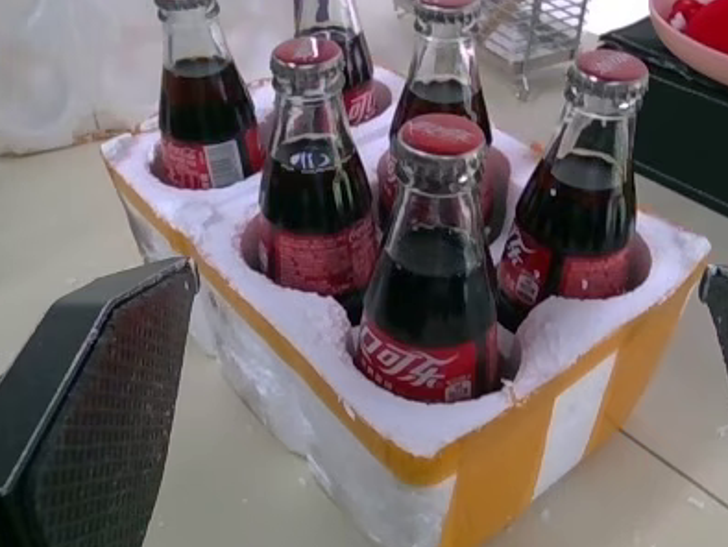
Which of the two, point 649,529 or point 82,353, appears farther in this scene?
point 649,529

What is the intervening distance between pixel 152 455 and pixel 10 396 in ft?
0.084

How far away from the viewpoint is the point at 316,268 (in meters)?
0.299

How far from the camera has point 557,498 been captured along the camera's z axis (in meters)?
0.324

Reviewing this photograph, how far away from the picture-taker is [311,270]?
299 mm

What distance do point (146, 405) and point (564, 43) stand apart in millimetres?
652

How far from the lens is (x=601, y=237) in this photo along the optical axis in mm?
286

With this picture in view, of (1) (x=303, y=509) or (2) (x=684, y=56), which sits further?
(2) (x=684, y=56)

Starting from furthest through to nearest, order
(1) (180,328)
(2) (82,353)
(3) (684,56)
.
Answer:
(3) (684,56)
(1) (180,328)
(2) (82,353)

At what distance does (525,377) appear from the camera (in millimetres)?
254

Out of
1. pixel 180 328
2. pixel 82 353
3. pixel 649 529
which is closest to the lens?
pixel 82 353

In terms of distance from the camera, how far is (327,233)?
29.4cm

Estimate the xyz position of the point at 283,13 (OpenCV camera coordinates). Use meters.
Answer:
(-0.063, -0.203, 0.561)

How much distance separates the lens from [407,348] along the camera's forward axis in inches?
9.87

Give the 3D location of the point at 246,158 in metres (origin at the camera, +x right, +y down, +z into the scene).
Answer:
(-0.059, -0.058, 0.363)

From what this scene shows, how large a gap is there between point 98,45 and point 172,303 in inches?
19.09

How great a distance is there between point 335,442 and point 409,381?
0.137ft

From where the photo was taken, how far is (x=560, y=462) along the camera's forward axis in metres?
0.312

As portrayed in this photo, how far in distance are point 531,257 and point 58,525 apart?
0.827 feet

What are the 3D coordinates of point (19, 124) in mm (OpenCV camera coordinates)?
(-255, -110, 528)

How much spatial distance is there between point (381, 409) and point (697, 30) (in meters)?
0.368

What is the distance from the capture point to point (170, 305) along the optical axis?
0.091 m

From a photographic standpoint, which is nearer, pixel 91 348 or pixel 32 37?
pixel 91 348
